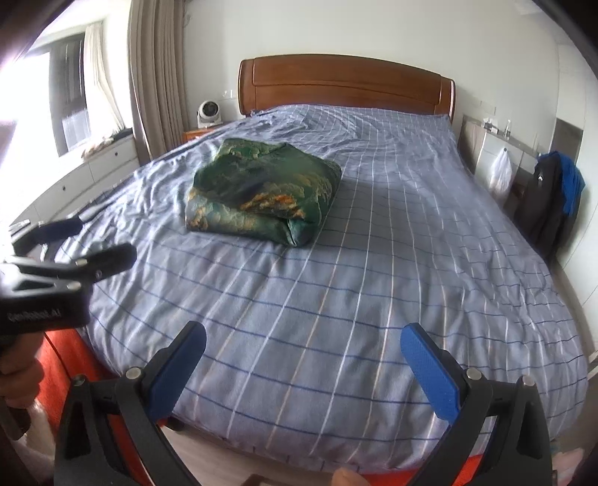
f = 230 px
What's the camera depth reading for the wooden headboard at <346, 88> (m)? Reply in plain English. Relative to the camera, the wooden headboard at <346, 88> sits at a depth of 1.41 m.
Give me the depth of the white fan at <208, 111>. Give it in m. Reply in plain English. The z-distance from the camera to the white fan at <208, 111> is 1.76 m.
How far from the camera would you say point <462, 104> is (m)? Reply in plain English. Along the camera's viewing axis, point <462, 104> is 1.29 m out.
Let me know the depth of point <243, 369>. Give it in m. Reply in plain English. The distance from the camera to point <243, 369> is 0.24 m.
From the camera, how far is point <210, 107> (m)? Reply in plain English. Measured from the camera, point <210, 107> is 1.74 m away.
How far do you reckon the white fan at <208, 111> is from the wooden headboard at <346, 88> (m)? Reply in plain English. The estimated distance from the wooden headboard at <346, 88> to the white fan at <208, 111> is 1.30 m.
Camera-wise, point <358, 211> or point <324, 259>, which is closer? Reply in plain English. Of point <324, 259> and point <358, 211>, the one nearer the lens is point <324, 259>.
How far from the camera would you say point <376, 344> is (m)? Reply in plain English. In camera coordinates, point <376, 344> has a depth of 0.25 m.
